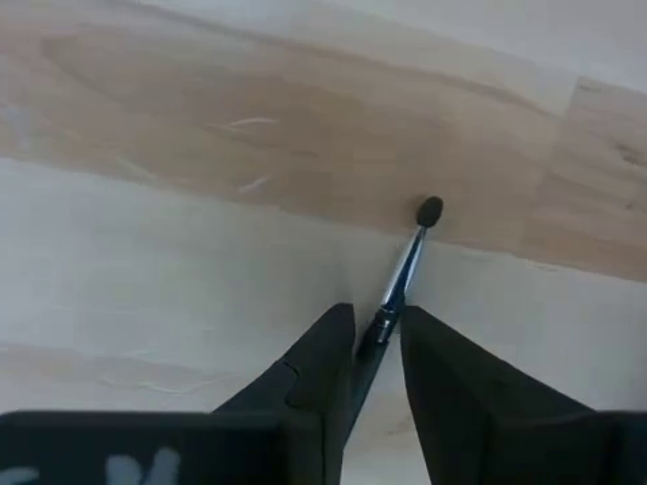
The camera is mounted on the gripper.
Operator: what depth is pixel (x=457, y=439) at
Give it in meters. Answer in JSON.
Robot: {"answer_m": 0.070}
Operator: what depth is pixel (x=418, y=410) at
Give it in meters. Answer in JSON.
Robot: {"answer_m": 0.090}
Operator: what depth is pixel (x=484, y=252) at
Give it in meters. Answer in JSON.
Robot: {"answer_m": 0.102}
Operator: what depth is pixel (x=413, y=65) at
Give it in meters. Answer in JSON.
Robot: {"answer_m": 0.088}
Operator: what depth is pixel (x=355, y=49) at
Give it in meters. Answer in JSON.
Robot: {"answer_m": 0.086}
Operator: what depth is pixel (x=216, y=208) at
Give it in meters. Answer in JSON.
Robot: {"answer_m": 0.094}
